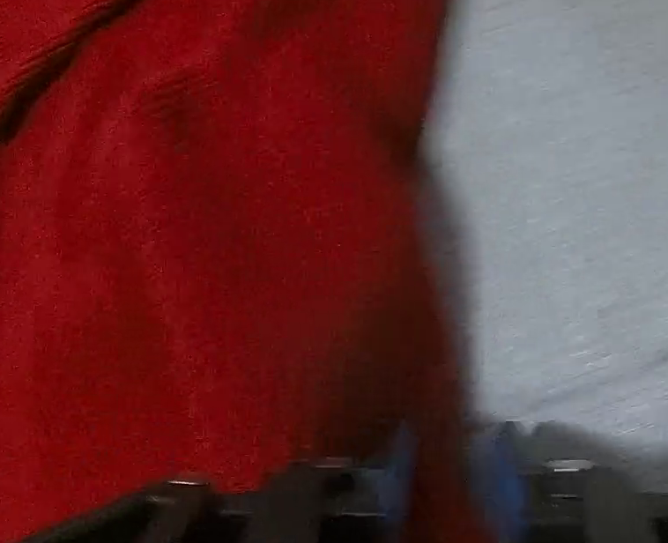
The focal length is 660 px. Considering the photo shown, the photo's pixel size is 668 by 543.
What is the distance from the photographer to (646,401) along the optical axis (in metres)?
0.155

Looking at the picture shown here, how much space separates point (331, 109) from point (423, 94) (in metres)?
0.039

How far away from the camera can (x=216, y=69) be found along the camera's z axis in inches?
8.04

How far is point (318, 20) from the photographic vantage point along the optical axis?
0.204 m

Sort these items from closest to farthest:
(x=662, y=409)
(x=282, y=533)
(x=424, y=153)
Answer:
(x=282, y=533), (x=662, y=409), (x=424, y=153)

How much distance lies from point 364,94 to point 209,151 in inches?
1.95

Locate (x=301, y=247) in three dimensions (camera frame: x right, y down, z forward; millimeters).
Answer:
(-8, -6, 169)

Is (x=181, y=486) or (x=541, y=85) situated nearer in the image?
(x=181, y=486)

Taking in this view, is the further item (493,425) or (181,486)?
(493,425)

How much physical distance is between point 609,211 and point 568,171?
0.70 inches

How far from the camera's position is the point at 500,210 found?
0.628ft

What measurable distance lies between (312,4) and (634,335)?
0.144 metres

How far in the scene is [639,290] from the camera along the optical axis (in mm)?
162

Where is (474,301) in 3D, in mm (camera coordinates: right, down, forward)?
(41, 9, 190)

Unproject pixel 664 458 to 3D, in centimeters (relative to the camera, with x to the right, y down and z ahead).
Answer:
(8.4, 4.9, 14.9)

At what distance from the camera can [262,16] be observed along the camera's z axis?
8.14 inches

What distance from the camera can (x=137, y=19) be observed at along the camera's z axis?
0.318 meters

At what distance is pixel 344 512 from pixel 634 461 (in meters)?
0.100

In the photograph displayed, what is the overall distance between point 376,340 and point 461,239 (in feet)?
0.189

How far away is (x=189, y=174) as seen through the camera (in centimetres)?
19.1

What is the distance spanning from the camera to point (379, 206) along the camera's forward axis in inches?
6.68

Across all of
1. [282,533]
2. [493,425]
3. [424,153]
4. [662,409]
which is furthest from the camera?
[424,153]

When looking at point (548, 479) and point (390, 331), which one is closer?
point (548, 479)
